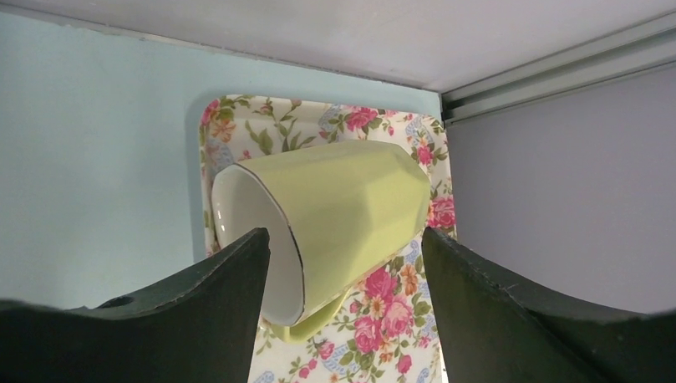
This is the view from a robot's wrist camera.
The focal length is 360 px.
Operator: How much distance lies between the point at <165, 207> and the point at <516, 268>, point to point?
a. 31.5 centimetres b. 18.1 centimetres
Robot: a
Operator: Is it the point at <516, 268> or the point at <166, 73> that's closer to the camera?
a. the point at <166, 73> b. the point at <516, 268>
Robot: a
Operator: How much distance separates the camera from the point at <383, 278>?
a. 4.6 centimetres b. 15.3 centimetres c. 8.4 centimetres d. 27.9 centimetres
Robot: d
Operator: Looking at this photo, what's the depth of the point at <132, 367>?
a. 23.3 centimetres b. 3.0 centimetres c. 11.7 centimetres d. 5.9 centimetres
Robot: d
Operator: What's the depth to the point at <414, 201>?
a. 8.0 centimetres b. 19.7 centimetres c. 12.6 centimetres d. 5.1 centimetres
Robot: b
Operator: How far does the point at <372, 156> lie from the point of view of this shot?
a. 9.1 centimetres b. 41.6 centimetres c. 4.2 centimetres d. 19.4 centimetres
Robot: d
